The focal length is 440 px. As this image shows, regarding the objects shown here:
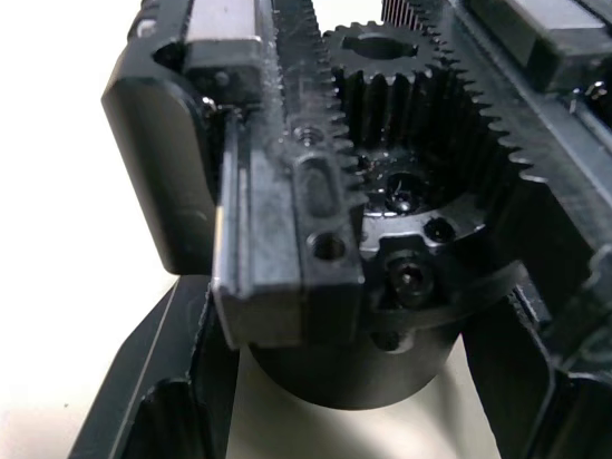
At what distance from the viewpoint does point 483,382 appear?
7.5 centimetres

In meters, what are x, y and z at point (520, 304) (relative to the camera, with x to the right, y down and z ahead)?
(0.033, 0.012, 0.068)

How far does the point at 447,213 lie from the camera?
5.5cm

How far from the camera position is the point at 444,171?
0.198 feet

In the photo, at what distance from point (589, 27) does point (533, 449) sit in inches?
2.34

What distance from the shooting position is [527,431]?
6.5 cm

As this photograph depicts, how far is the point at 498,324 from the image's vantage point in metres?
0.071

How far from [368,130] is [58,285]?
0.085 meters

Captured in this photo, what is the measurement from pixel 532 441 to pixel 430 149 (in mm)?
46

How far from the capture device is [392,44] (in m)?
0.063

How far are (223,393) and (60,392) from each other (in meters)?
0.041

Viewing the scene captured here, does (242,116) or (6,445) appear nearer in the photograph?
(242,116)

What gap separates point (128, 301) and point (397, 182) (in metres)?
0.072

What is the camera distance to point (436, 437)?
0.083m

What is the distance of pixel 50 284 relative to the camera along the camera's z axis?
105 millimetres

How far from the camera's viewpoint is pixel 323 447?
8.3 cm

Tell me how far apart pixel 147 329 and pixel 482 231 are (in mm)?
48

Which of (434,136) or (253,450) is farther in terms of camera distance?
(253,450)

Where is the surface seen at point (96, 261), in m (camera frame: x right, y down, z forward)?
(-0.052, 0.008, 0.110)

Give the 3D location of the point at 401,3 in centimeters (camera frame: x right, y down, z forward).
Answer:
(1.5, -3.5, 6.7)

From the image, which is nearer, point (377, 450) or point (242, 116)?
point (242, 116)
